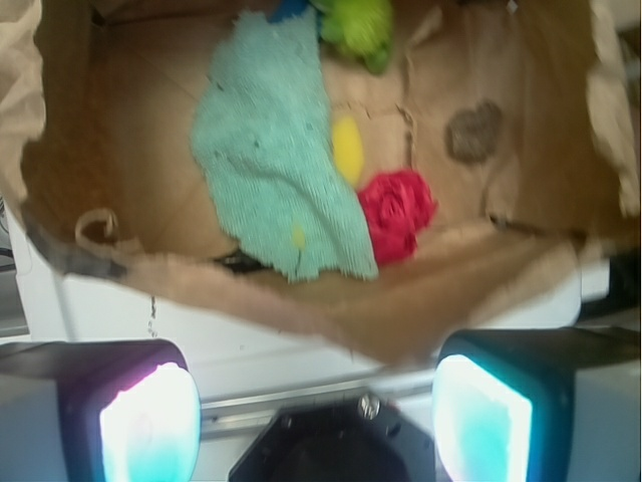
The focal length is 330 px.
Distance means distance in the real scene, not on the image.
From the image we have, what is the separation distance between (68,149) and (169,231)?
0.071m

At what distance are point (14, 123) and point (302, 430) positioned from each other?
0.236m

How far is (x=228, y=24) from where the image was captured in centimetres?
20.4

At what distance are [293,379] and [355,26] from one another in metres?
0.230

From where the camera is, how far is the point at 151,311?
22.4 cm

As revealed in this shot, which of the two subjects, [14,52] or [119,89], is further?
[119,89]

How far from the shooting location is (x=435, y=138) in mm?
218

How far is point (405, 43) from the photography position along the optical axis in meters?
0.206

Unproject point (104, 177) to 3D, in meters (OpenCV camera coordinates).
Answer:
(-0.124, -0.042, 0.200)

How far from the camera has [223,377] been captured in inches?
9.12

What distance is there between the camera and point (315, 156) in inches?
7.03

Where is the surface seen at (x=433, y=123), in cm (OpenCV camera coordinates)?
(8.6, -8.1, 21.7)

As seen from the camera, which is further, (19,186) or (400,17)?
(400,17)

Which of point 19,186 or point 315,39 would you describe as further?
point 315,39

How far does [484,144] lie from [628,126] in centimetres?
9.0

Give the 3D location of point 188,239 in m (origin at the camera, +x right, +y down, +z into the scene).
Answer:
(-0.075, -0.004, 0.210)

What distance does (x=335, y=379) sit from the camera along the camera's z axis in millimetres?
238

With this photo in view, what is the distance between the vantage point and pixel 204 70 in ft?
0.675

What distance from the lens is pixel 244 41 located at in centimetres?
19.0

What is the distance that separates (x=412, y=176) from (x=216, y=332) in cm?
16.5

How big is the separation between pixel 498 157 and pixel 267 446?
0.255 meters
